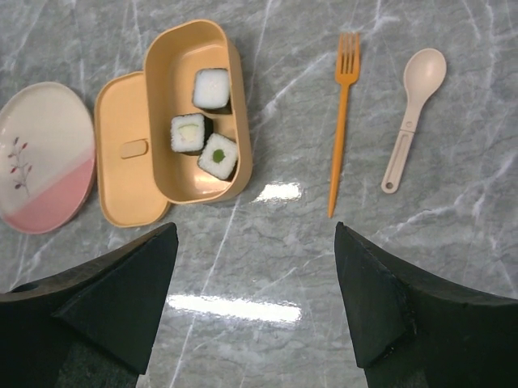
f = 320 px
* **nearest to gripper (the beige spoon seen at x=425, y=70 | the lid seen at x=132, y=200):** The beige spoon.
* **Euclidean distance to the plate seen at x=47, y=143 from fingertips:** 419 mm.
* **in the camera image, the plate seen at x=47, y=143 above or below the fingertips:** Above.
